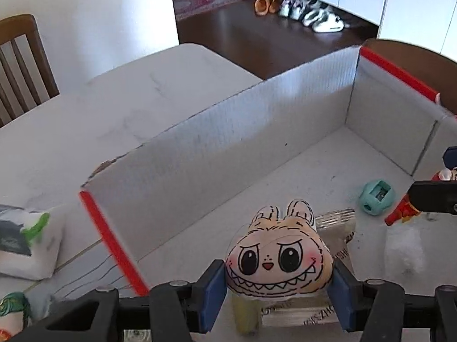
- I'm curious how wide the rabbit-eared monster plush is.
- That'd be about 0.044 meters.
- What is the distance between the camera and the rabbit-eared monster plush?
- Roughly 0.138 meters.
